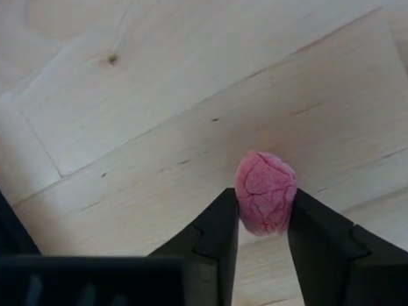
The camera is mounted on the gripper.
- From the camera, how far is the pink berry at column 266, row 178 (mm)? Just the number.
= 97
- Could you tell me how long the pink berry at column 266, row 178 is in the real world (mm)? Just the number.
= 29
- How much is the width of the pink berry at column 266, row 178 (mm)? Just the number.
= 20
